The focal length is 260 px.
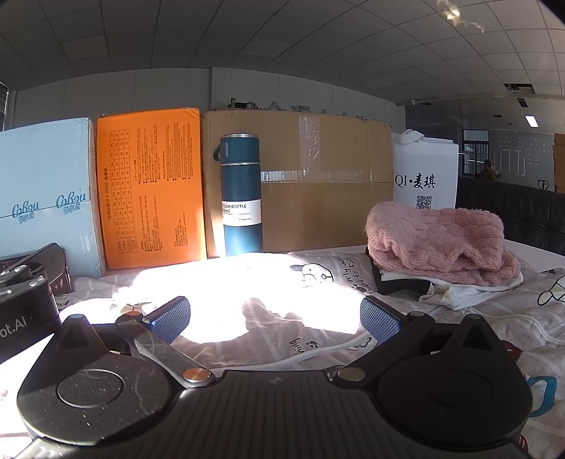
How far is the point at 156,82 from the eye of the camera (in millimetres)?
3109

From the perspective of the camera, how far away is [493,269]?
236mm

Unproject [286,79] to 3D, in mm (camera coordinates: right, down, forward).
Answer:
(236, -2608, 3883)

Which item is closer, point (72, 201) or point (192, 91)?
point (72, 201)

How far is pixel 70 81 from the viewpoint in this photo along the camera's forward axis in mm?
2468

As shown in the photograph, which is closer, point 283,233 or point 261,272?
point 261,272

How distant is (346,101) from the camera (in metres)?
4.41

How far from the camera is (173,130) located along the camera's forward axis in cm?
40.2

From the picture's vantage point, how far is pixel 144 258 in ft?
1.41

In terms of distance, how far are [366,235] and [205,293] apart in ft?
1.24

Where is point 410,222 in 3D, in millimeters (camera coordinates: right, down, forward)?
(189, -17, 327)

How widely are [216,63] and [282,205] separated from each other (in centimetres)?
381.3

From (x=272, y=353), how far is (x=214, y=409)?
17.8 cm

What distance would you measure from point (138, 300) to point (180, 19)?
2931 mm

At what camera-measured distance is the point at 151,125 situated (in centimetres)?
38.7

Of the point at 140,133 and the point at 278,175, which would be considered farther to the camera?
the point at 278,175

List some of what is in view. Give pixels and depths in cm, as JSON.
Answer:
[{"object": "pink knit sweater", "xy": [438, 244], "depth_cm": 28.2}, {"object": "blue vacuum bottle", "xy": [242, 198], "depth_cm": 39.1}, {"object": "patterned bedsheet", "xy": [247, 290], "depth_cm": 30.3}, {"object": "white bag", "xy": [427, 177], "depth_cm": 57.4}]

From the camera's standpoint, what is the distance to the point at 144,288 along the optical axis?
0.31 m
